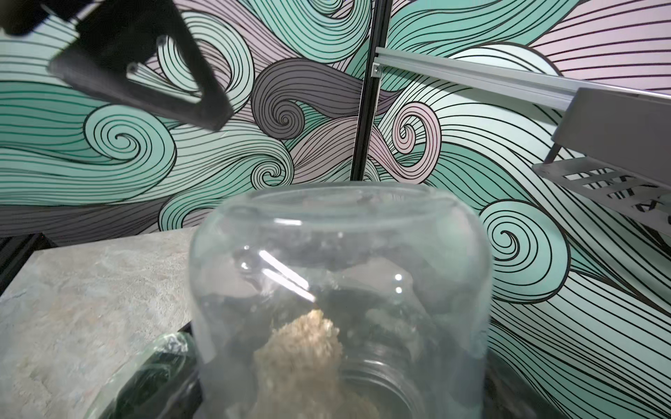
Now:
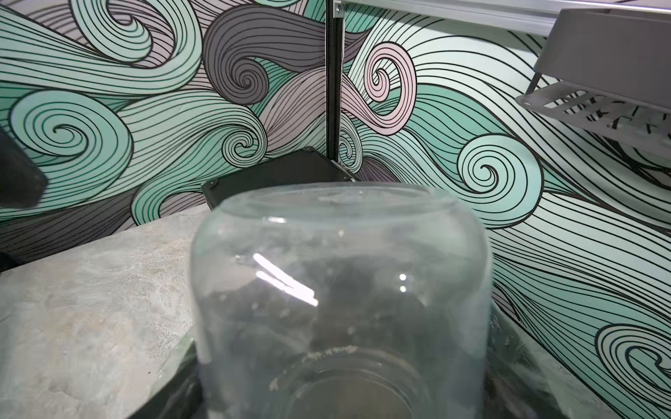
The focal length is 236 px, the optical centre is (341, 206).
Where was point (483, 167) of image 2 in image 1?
[504, 232]
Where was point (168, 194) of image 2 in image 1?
[195, 207]
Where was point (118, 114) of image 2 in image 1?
[171, 132]
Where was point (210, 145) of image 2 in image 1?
[241, 169]
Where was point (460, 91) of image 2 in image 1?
[483, 154]
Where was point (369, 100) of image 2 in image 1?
[395, 150]
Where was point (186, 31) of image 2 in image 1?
[242, 73]
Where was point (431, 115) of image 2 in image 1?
[453, 172]
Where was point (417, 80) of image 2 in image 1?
[442, 138]
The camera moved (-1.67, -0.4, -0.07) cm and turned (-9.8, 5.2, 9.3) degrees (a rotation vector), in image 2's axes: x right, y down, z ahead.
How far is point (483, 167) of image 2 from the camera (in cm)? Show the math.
Same point in image 1: (504, 232)
Lens distortion: small
Without the rotation = (504, 232) rotated by (9.8, -5.2, -9.3) degrees = (474, 168)
Disparity in x = 474 - 483 = -9 px, too small to triangulate
Depth ≈ 40.1 cm
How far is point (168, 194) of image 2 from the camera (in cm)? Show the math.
Same point in image 1: (195, 207)
Lens distortion: small
Without the rotation = (195, 207) rotated by (9.8, -5.2, -9.3) degrees = (162, 192)
Disparity in x = 162 - 168 = -6 px, too small to triangulate
Depth ≈ 55.8 cm
